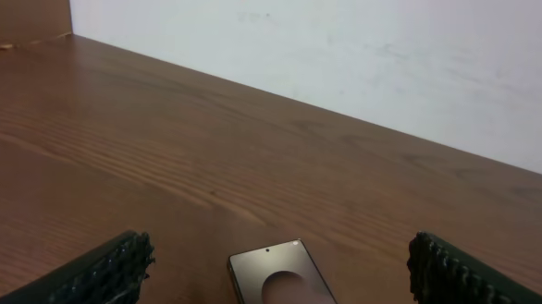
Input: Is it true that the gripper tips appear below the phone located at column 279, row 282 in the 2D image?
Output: no
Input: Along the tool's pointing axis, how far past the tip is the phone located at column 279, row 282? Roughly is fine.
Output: about 11 cm
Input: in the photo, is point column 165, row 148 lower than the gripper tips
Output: no
